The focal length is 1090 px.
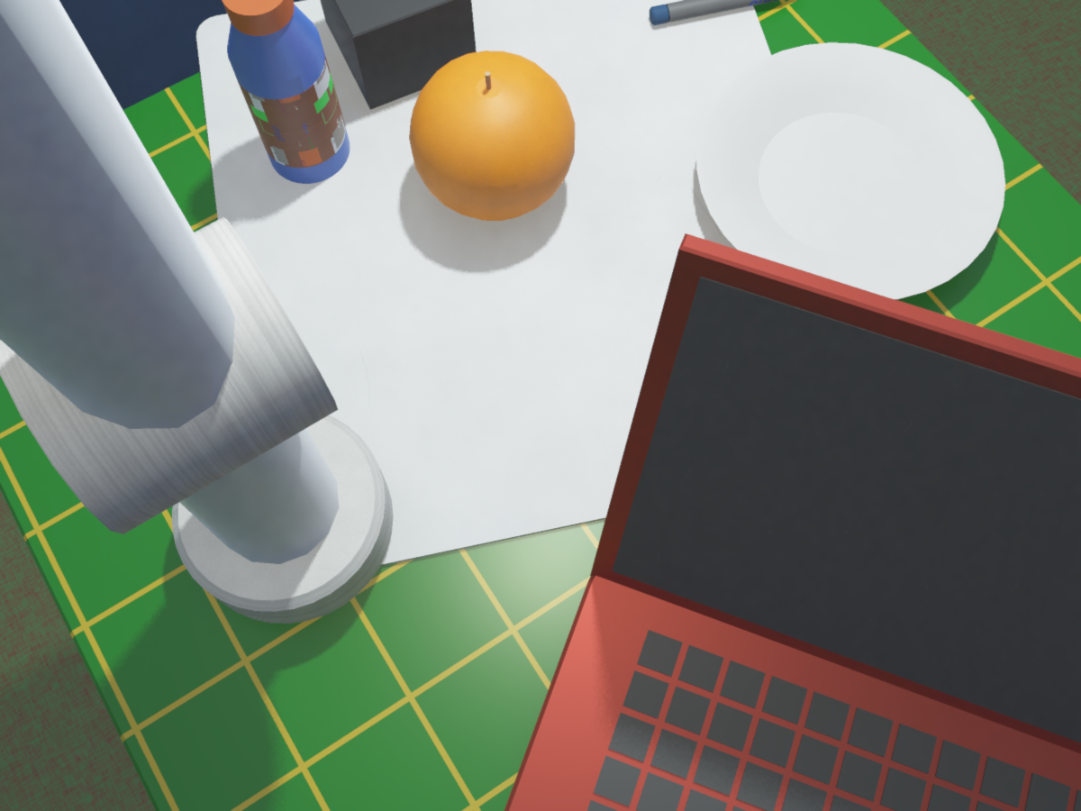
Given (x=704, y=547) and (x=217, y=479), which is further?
(x=704, y=547)

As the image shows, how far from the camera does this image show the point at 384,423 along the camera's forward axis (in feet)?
1.75

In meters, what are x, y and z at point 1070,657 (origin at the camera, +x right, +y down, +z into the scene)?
(0.204, 0.097, 0.417)

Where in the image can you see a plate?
(852, 168)

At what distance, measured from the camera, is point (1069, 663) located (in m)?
0.42

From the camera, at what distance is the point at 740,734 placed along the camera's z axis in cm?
46.6

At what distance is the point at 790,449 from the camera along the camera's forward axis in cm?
38.7

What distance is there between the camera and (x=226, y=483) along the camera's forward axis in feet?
1.22

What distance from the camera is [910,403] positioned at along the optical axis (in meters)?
0.35

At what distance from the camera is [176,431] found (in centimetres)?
32.0

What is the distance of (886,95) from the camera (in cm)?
59.0

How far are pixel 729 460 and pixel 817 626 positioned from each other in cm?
10.5

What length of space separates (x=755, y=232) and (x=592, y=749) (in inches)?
10.54

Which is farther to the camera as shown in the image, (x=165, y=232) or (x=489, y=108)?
(x=489, y=108)

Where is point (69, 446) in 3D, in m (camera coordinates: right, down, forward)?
(-0.134, 0.012, 0.309)

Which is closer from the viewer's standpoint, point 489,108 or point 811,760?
point 811,760

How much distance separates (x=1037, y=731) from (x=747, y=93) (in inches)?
13.58

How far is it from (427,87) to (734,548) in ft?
0.87
